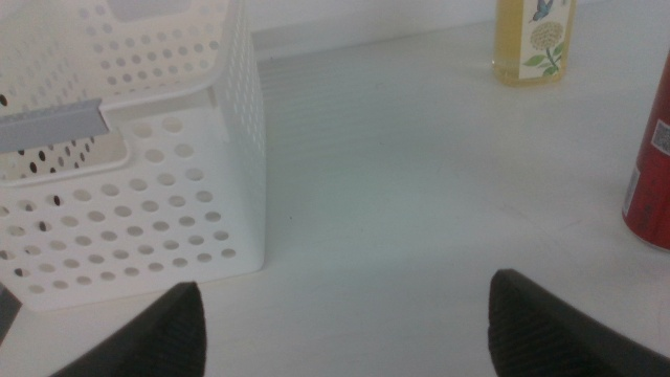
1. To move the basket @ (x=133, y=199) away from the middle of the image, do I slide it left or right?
left
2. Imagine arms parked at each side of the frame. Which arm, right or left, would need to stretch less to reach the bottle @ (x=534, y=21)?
right
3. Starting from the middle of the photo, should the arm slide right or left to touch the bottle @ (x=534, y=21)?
right
